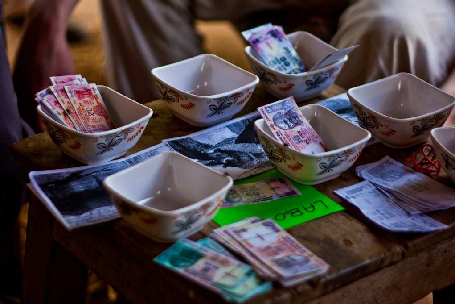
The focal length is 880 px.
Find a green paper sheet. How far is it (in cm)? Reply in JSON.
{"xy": [280, 206], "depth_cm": 85.9}
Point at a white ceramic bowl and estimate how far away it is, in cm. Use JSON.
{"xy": [168, 195], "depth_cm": 86.6}
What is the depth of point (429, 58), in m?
1.30
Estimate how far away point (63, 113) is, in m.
0.94
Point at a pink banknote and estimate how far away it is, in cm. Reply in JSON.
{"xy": [292, 127], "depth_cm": 92.7}
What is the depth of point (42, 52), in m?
1.28
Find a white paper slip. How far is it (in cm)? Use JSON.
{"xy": [385, 210], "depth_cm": 85.0}
